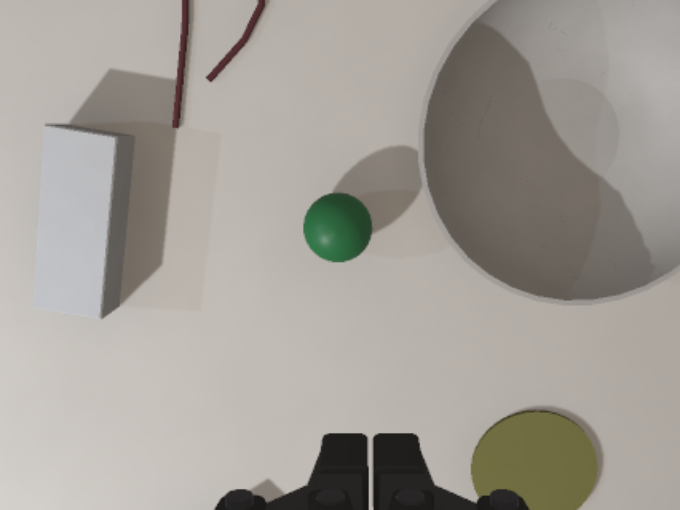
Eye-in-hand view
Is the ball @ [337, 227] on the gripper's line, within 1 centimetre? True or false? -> False.
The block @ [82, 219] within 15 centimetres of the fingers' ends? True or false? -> False.
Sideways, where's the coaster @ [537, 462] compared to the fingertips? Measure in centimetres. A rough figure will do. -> Best guess: 12 centimetres to the right.
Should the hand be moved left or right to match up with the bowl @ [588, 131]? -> I'm going with right.
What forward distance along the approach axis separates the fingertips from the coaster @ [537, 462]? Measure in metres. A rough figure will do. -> 0.33 metres forward.
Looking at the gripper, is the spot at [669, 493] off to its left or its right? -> Looks like right.
